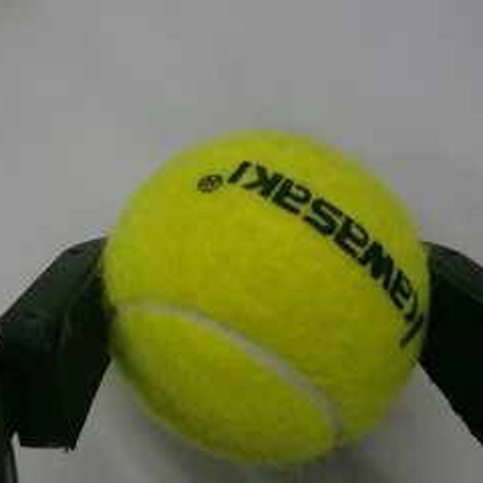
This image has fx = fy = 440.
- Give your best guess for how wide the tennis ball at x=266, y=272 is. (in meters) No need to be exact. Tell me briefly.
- A grasp on the tennis ball at x=266, y=272 requires a jaw opening of about 0.06 meters.
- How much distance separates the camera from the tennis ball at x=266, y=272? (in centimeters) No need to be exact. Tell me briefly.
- Measured from the camera, the tennis ball at x=266, y=272 is 7 centimeters away.
